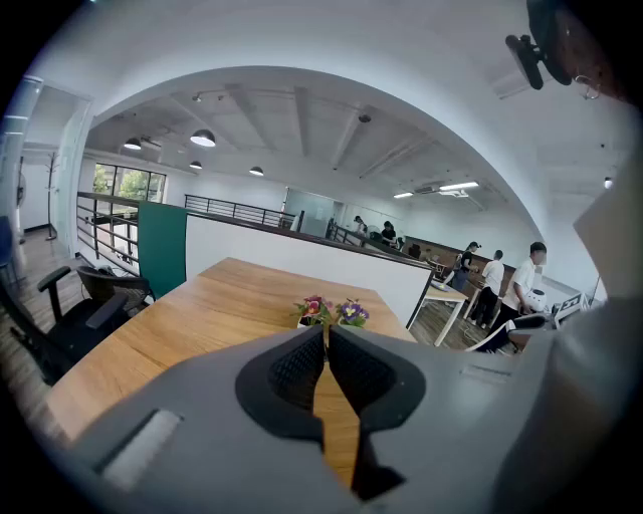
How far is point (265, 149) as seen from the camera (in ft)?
15.242

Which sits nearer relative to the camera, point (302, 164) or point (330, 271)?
point (330, 271)

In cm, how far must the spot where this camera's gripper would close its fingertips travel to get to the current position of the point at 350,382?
4.5

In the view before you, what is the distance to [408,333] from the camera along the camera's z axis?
1.877 ft

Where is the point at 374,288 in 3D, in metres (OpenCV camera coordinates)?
(0.343, 0.244, 0.983)

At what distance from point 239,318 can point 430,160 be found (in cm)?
462.4

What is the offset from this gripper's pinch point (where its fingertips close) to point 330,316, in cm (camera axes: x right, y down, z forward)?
(1.2, 14.3, 33.2)

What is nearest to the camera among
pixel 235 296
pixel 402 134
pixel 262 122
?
pixel 235 296

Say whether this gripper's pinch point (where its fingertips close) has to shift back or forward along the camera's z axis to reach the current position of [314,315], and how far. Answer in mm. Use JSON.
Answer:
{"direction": "forward", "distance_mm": 300}

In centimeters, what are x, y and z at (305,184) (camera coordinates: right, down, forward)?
(-65.4, -254.1, 529.9)

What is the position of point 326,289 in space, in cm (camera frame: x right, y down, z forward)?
(1.3, 20.3, 81.4)

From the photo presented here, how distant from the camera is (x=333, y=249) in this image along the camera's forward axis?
88.8cm

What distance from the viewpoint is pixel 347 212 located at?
18.536 feet

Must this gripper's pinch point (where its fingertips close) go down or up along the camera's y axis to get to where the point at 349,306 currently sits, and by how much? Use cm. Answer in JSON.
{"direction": "down", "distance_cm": 11.2}

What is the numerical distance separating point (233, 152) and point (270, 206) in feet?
8.282

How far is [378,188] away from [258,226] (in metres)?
5.791

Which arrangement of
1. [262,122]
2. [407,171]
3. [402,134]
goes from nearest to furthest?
[402,134], [262,122], [407,171]

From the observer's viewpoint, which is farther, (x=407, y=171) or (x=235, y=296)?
(x=407, y=171)

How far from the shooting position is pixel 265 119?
119.37 inches

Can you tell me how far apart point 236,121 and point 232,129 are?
476 millimetres

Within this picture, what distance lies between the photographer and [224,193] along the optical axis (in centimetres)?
490.7

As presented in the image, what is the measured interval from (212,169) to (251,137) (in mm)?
2091

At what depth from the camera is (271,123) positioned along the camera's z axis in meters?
3.221

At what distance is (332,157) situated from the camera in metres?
4.719

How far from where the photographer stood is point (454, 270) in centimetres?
279.8

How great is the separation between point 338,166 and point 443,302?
17.957 feet
